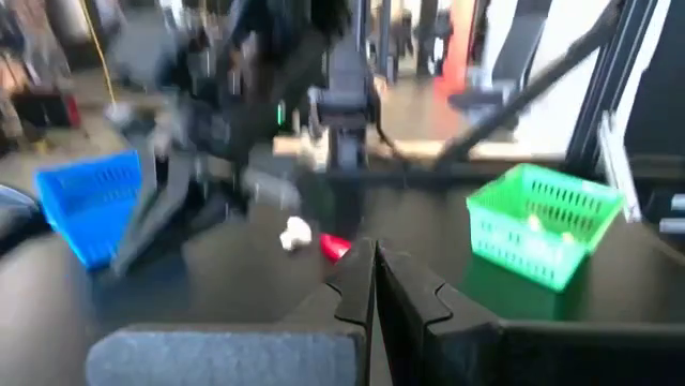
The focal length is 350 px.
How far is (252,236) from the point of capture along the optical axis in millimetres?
384

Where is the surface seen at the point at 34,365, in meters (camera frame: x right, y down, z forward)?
(-0.212, 0.115, 0.235)

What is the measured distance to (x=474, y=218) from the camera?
0.344 metres

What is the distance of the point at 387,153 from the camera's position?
22.51 inches

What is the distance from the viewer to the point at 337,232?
1.302ft

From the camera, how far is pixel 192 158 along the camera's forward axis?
197 mm

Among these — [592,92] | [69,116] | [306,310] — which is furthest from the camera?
[69,116]

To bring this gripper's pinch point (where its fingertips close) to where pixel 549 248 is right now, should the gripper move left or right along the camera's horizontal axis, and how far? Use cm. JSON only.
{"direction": "right", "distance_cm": 16.9}

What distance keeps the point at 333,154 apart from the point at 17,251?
1.254 ft

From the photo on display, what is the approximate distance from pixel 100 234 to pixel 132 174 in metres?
0.151

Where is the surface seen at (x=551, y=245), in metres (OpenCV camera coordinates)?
(0.179, 0.042, 0.298)

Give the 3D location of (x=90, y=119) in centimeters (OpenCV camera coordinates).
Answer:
(-276.2, -83.0, 372.8)

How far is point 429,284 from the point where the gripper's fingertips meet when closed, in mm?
37

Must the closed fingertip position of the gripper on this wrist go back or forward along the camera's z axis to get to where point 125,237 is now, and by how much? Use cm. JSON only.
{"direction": "forward", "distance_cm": 8.8}

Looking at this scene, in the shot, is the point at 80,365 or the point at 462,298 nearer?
the point at 462,298

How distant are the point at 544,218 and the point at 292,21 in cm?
36.7

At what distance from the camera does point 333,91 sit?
0.470m

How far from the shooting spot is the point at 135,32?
0.173 m

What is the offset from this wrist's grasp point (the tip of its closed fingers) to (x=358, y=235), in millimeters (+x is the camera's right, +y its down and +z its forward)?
(5, 25, 281)

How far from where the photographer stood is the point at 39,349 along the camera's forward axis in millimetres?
247

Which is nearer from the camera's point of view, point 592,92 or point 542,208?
point 542,208

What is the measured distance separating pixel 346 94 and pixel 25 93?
4.161 m

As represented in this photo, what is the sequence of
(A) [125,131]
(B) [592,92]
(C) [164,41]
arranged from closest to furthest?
(C) [164,41], (A) [125,131], (B) [592,92]

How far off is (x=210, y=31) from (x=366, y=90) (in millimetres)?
305

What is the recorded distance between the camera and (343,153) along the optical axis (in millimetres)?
521

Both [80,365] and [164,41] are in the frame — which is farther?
[80,365]

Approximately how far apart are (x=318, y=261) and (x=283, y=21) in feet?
0.715
